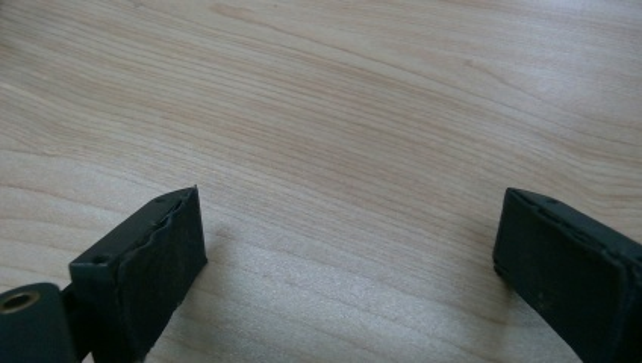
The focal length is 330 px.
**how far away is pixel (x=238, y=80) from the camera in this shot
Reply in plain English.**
The distance between the lens and pixel (x=238, y=80) is 13.2 cm.

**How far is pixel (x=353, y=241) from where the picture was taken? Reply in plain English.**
By my estimate, pixel (x=353, y=241) is 10.1 cm from the camera.

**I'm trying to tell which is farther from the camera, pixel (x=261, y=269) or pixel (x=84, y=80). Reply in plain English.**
Measured from the camera, the farther of pixel (x=261, y=269) and pixel (x=84, y=80) is pixel (x=84, y=80).

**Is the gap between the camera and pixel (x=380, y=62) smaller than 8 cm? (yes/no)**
no

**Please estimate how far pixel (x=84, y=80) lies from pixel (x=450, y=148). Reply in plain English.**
The segment joining pixel (x=84, y=80) and pixel (x=450, y=148) has a length of 14.6 cm.

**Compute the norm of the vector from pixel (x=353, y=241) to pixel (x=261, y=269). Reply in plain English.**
Measured point to point, pixel (x=353, y=241) and pixel (x=261, y=269) are 2.9 cm apart.

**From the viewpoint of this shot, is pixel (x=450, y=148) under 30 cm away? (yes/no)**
yes

